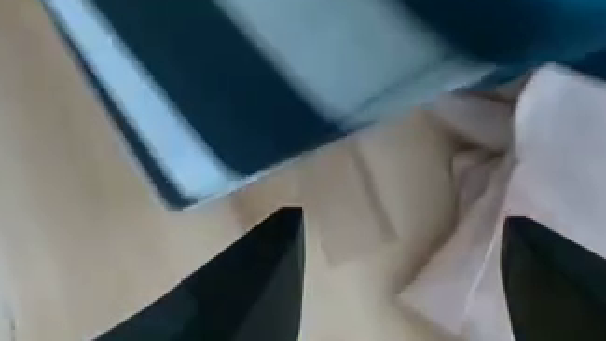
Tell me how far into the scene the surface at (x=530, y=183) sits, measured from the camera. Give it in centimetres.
35.2 cm
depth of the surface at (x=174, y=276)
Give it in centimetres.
27.8 cm
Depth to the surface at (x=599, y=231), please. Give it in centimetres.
34.4 cm
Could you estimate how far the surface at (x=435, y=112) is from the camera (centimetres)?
35.1 cm
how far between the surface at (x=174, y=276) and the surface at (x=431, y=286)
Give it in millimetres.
135 mm
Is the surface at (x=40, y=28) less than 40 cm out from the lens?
yes
